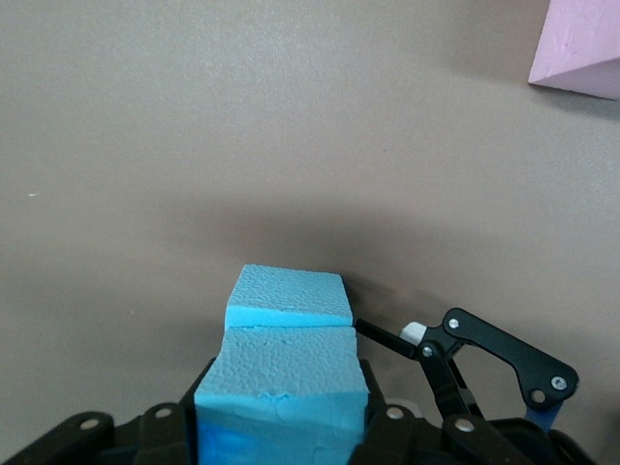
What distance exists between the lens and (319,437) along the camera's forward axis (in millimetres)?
116

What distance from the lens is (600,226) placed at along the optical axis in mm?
231

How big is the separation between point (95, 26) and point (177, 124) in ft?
0.20

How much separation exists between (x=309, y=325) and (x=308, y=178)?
0.09 m

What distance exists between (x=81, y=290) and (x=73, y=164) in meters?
0.08

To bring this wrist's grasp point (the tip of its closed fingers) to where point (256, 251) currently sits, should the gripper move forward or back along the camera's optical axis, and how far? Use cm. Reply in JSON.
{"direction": "forward", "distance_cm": 6.2}

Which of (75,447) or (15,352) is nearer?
(75,447)

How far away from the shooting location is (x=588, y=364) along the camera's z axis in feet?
0.84

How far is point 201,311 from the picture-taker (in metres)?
0.23

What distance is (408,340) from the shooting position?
201mm

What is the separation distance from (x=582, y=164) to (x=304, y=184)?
6.52 inches

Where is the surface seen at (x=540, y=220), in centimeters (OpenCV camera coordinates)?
(13.9, -1.0, 22.9)

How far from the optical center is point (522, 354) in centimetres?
16.6

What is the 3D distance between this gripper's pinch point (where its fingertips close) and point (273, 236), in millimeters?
87

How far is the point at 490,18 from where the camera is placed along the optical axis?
19.9cm

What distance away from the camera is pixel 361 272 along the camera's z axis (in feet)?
0.76

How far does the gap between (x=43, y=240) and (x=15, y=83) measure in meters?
0.09

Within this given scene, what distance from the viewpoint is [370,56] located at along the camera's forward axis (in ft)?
0.66

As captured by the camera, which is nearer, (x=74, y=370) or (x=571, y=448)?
(x=571, y=448)

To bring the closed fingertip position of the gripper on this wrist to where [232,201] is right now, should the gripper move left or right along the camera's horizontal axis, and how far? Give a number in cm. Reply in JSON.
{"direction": "left", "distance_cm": 3.7}

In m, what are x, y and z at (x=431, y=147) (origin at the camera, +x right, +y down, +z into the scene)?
(0.068, -0.051, 0.215)

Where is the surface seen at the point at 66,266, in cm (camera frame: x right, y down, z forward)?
(-14.8, 1.8, 22.3)

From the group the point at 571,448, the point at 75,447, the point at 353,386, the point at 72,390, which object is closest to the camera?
the point at 75,447

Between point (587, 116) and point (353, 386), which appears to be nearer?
point (353, 386)

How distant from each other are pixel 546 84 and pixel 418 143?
0.246 feet

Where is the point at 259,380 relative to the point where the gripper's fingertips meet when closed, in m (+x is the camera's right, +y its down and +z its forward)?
(-0.007, -0.015, -0.041)

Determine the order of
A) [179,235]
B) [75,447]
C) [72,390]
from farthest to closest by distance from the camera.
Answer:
[72,390]
[179,235]
[75,447]
